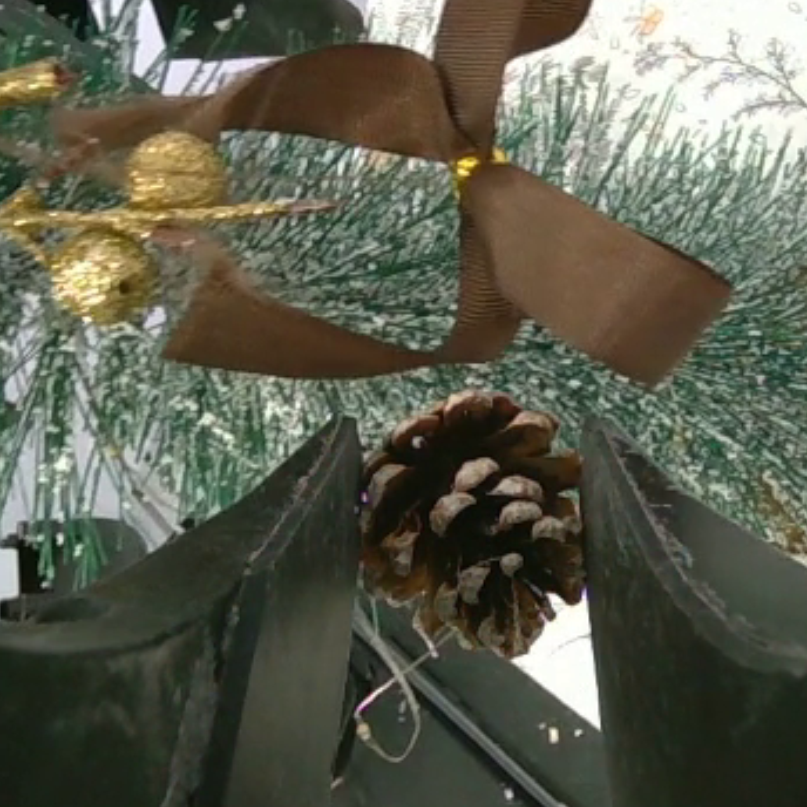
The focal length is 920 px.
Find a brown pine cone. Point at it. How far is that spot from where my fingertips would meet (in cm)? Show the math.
Where the fingertips would meet: pixel (465, 446), depth ~ 14.9 cm
Brown pine cone: pixel (470, 514), depth ~ 14.0 cm
Forward = object depth - fingertip depth = 14.0 - 14.9 = -0.9 cm
Right of the fingertips ~ 0.1 cm
Down from the fingertips ~ 0.9 cm
Total distance = sqrt(forward**2 + right**2 + down**2) = sqrt((-0.9)**2 + 0.1**2 + 0.9**2) = 1.3 cm
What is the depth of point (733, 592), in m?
0.078
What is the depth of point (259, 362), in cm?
13.0
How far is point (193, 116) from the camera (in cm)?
14.4
